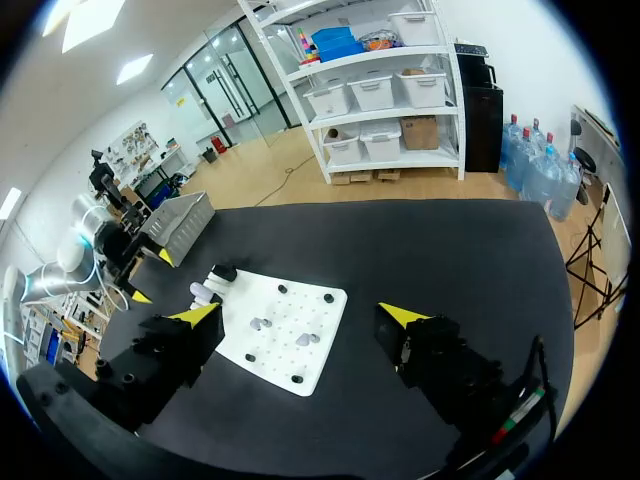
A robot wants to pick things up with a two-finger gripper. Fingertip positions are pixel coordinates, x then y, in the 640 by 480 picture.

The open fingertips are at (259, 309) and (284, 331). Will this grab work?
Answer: No

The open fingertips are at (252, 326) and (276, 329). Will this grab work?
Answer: Yes

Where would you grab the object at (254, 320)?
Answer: [[260, 343], [266, 312]]

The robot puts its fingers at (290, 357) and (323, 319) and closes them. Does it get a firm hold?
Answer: Yes

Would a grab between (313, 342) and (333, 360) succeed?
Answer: No

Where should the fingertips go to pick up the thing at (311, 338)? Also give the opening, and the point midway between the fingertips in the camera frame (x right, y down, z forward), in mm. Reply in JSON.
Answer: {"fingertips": [[298, 355], [319, 325]], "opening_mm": 51, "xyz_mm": [2, 141, 252]}

